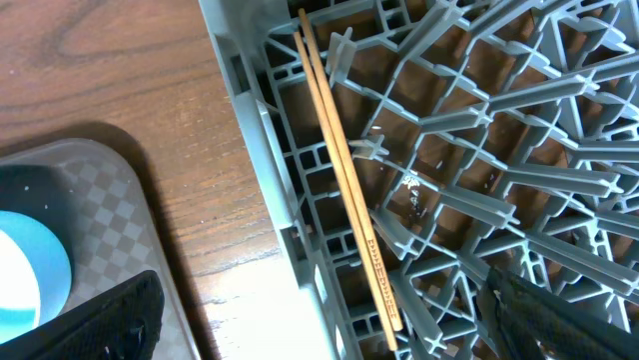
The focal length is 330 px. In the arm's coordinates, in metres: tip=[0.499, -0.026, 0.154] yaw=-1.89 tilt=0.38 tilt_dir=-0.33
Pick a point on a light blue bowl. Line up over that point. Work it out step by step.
Light blue bowl: pixel (34, 259)
Going straight down, the gripper lands at: (316, 216)
Gap right in the picture ≈ -0.191 m
Gap up in the picture ≈ -0.027 m
Picture right, in the arm's axes = (cos(yaw), sin(yaw)) = (cos(-1.89), sin(-1.89)) = (-0.314, -0.949)
Picture up, in the arm's axes = (-sin(yaw), cos(yaw)) = (0.949, -0.314)
Move = gap right * picture right + gap up * picture up = -0.191 * (-0.314, -0.949) + (-0.027) * (0.949, -0.314) = (0.034, 0.190) m
New position = tip + move = (0.499, -0.026) + (0.034, 0.190) = (0.533, 0.164) m
Distance to move = sqrt(0.034^2 + 0.190^2) = 0.193 m
Already lined up (within 0.02 m)? 0.193 >= 0.02, so no
